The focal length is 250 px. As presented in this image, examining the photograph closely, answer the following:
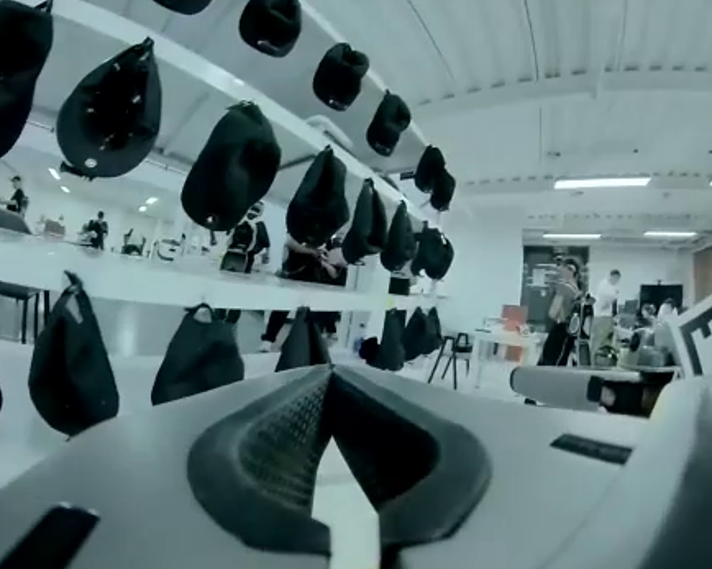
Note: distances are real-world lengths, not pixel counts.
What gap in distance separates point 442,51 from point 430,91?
489 mm

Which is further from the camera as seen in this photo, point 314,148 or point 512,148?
point 512,148

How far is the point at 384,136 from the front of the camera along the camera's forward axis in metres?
0.80

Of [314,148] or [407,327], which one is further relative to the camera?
[407,327]

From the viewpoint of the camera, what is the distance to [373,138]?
812 millimetres

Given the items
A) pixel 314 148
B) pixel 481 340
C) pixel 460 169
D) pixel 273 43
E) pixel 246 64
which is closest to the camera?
pixel 273 43

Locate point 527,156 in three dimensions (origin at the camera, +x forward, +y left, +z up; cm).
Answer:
(264.7, -226.9, 155.4)

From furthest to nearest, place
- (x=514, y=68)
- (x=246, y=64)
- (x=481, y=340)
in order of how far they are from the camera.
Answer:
(x=481, y=340)
(x=514, y=68)
(x=246, y=64)

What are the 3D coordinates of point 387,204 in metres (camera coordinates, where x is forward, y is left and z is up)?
(0.957, -0.133, 0.318)

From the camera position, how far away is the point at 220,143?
32.4cm

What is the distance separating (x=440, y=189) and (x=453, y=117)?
4.408 feet

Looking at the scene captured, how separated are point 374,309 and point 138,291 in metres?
0.73

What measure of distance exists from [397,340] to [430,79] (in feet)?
7.38

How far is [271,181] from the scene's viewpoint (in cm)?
43.3

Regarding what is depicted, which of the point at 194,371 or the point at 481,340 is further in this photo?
the point at 481,340

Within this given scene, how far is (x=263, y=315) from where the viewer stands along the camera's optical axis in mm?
3768

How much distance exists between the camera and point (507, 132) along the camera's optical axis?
2.27m

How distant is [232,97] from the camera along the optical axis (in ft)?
1.23

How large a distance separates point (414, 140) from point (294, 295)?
3.488ft

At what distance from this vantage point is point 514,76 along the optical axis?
59.22 inches

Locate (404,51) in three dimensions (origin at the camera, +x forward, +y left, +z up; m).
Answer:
(1.472, -0.450, 1.843)

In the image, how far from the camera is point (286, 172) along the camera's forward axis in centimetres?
82.0

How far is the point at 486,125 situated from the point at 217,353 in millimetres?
3103
